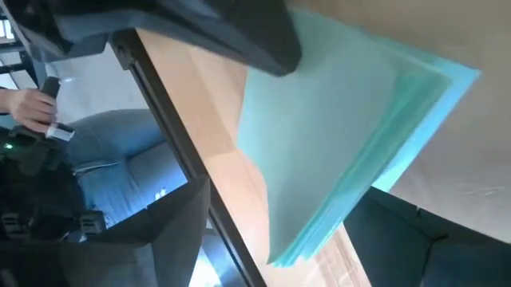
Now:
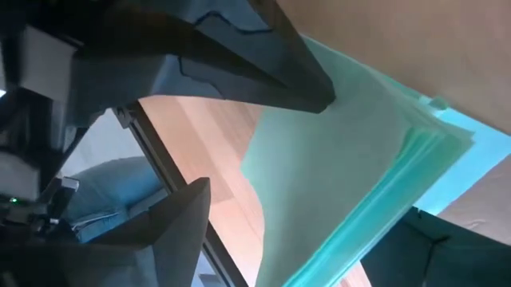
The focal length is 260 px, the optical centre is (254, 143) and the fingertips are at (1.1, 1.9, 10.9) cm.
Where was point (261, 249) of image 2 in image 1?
[263, 212]
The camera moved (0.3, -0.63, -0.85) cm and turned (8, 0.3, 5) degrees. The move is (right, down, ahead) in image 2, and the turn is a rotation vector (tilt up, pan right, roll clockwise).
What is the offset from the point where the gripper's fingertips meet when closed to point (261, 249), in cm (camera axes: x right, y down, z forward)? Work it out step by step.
In image 1: (263, 212)
Lens distortion: small
Corrected for the turn = (263, 212) rotated by (-8, -0.3, -5) degrees = (270, 251)
Parallax in x = 270 - 261 = 9 px, too small to triangulate
Estimated depth ≈ 16.5 cm
Right of the camera = (x - centre x) · depth / focal length = (261 - 254) · 16.5 / 260 = 0.4 cm
Down from the camera = (y - centre y) · depth / focal length = (249 - 143) · 16.5 / 260 = 6.7 cm
From the fingertips = (right, down, depth) - fingertips = (0.4, 6.7, 16.5) - (1.1, 1.9, 10.9) = (-0.7, 4.8, 5.6) cm
Is that point where the fingertips would close? no
